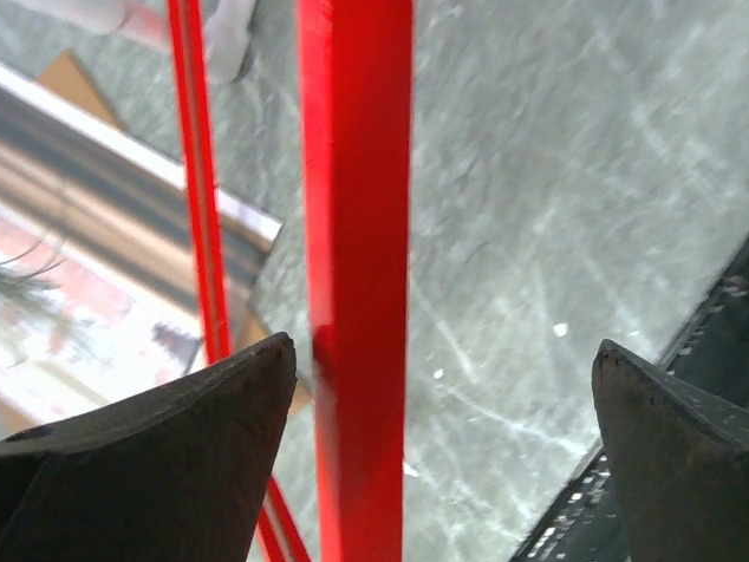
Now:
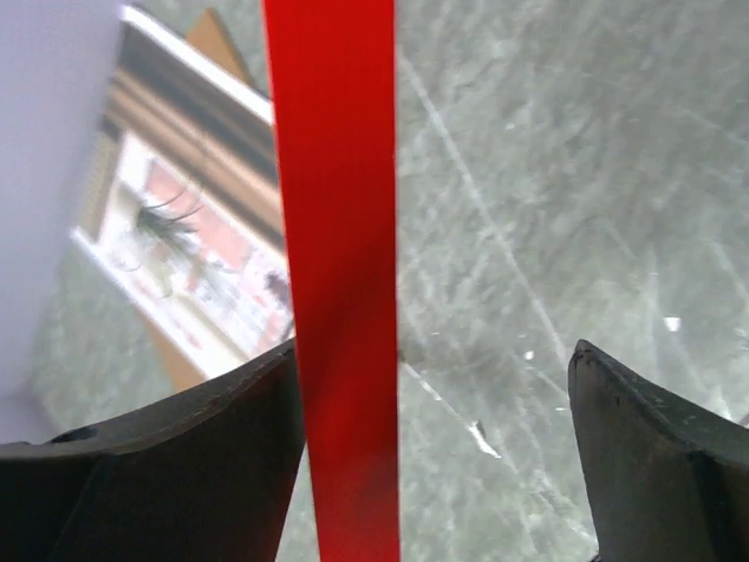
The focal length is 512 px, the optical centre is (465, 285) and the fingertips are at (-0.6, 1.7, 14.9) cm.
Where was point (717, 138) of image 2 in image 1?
[580, 173]
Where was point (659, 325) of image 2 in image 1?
[550, 332]
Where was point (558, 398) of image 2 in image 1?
[469, 410]
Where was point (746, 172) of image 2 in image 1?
[604, 199]
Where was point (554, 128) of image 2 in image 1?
[444, 167]
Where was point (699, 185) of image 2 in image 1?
[570, 212]
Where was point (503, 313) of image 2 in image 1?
[411, 338]
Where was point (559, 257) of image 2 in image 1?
[458, 282]
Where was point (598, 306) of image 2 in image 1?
[496, 321]
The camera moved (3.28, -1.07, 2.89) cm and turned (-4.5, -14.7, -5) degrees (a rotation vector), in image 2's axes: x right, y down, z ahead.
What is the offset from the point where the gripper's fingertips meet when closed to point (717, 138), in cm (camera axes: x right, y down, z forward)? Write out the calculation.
Same point in image 1: (580, 173)
Lens distortion: small, but there's too little parallax to triangulate reliably
Estimated depth ≈ 31.8 cm
Right of the camera ≈ 15.8 cm
Down from the camera ≈ -9.2 cm
Offset = (right, down, depth) − fingertips = (15.8, -9.2, 31.8) − (-0.6, 1.7, 14.9) = (16.4, -10.9, 16.9) cm
Is that point where the fingertips would close? no
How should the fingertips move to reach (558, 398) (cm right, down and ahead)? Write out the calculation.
Same point in image 1: (469, 410)
Lens distortion: small
Corrected for the turn = (469, 410) rotated by (4.5, 14.7, 5) degrees = (593, 377)
Disparity in x = 593 − 558 = 35 px
Pixels from centre = 593 − 465 = 128 px
Depth = (focal length × move right − pixels from centre × move ahead) ÷ disparity = (512 × 3.28 − 128 × 2.89) ÷ 35 = (1679.36 − 369.92) ÷ 35 = 1309.44 ÷ 35 = 37.4 cm
Right of the camera = (x − centre x) × depth ÷ focal length = (558 − 465) × 37.4 ÷ 512 = 6.8 cm
Down from the camera = (y − centre y) × depth ÷ focal length = (398 − 285) × 37.4 ÷ 512 = 8.3 cm
Offset = (right, down, depth) − fingertips = (6.8, 8.3, 37.4) − (-0.6, 1.7, 14.9) = (7.4, 6.6, 22.5) cm
Is that point where the fingertips would close? no
